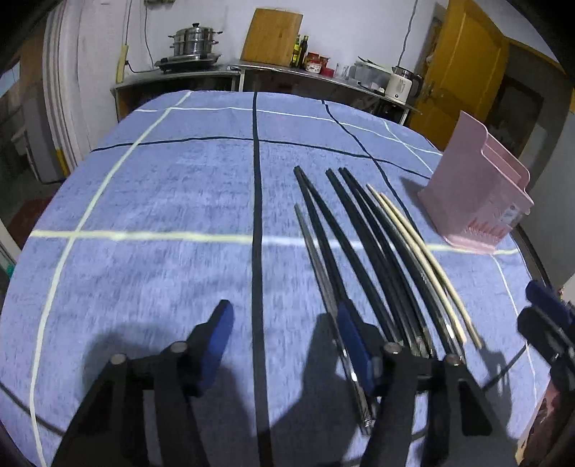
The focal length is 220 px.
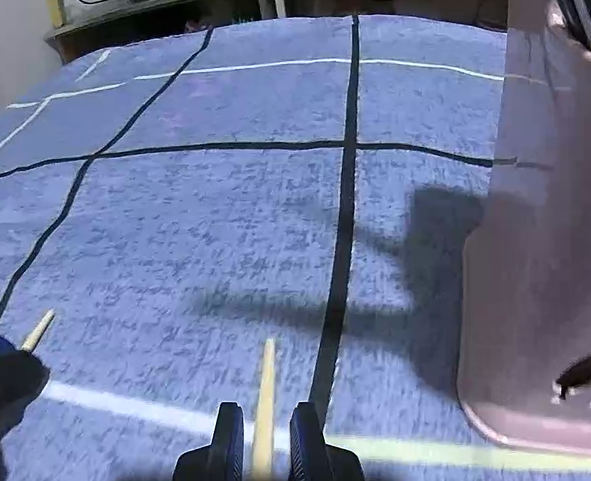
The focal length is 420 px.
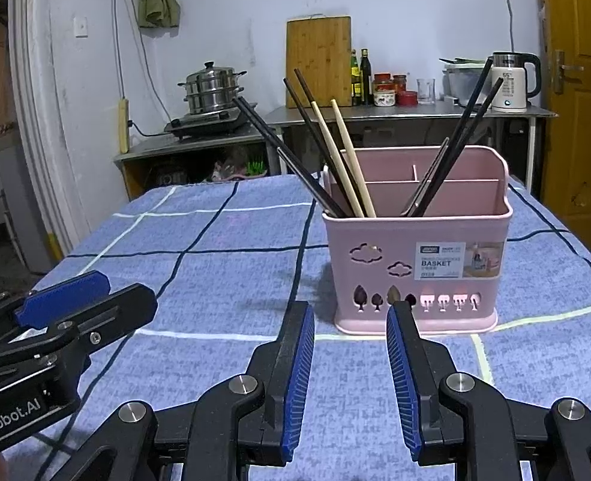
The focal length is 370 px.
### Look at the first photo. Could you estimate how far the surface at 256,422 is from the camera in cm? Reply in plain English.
I'd estimate 8.5 centimetres.

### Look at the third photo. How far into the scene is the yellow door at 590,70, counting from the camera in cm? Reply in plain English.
I'd estimate 106.2 centimetres.

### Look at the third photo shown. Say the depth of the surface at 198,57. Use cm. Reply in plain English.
The surface at 198,57 sits about 168.0 centimetres away.

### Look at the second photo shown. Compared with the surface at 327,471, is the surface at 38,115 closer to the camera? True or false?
False

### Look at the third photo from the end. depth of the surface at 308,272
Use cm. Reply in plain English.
I'd estimate 15.0 centimetres.

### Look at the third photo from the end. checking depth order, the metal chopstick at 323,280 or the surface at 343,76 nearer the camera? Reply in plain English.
The metal chopstick at 323,280 is nearer.

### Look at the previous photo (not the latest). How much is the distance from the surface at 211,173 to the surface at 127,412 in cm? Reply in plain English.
Roughly 13.6 centimetres in a straight line.

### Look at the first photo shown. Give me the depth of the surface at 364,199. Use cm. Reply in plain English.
It's about 21.9 centimetres away.

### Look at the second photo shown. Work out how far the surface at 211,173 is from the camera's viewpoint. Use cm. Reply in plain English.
22.3 centimetres or so.

